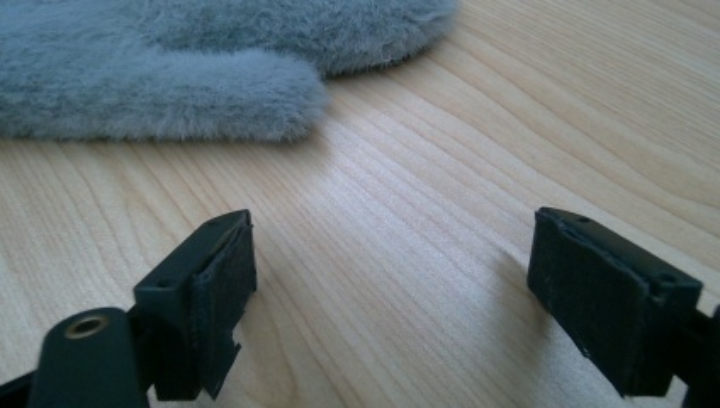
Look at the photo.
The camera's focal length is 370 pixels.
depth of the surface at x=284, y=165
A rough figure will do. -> About 12 cm
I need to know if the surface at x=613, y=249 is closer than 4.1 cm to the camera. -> No
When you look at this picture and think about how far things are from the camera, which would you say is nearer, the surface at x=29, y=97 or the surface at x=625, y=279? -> The surface at x=625, y=279
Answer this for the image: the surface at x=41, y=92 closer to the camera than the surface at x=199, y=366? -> No
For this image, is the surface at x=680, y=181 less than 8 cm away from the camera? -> No
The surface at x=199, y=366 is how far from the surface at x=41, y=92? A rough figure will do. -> About 10 cm
